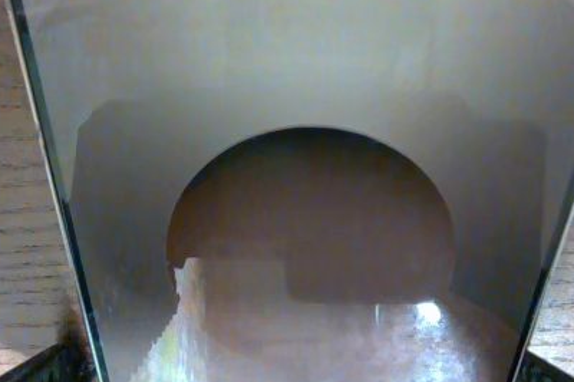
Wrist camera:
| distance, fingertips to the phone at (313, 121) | 0.053 metres. |
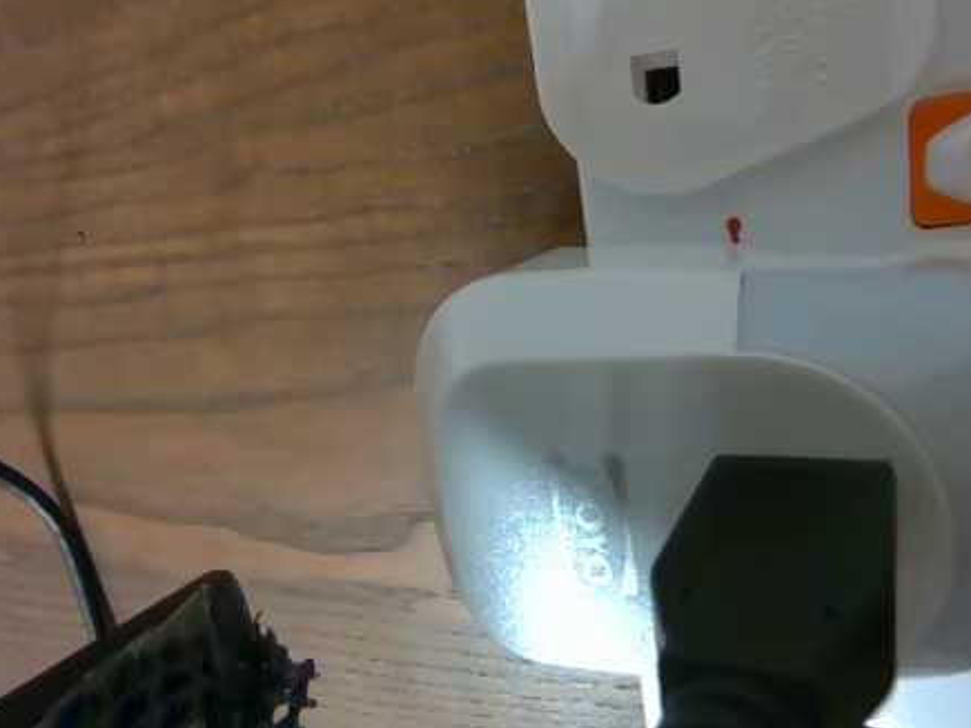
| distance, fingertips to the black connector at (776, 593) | 0.053 metres. |
